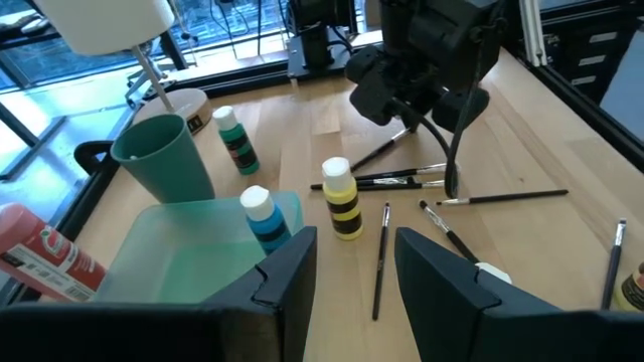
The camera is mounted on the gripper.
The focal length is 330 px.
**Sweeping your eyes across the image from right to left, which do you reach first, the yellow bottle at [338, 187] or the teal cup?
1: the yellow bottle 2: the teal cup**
1

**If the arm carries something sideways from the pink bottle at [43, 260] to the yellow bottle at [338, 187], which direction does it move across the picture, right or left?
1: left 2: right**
2

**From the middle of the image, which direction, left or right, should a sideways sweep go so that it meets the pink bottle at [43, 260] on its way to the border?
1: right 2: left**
2

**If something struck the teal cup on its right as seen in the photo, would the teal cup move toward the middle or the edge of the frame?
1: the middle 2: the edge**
2

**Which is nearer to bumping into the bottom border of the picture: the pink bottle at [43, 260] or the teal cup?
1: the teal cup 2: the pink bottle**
2

